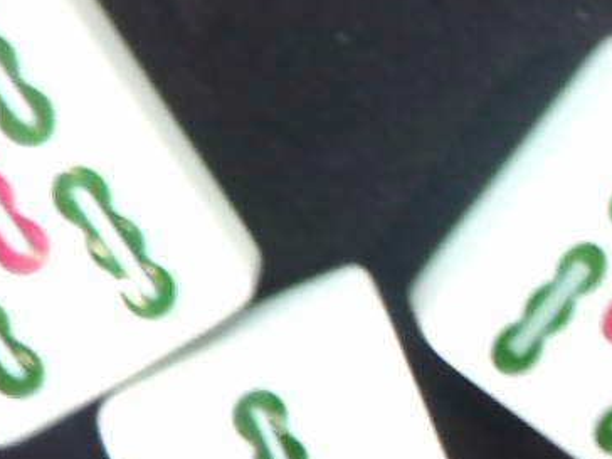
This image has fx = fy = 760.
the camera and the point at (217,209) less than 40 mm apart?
no
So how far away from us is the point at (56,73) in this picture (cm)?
7.6 cm
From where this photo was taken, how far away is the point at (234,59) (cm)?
9.7 cm
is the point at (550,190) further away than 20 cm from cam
no
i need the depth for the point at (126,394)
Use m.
0.083 m
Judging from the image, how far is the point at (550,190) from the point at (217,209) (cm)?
3.6 cm
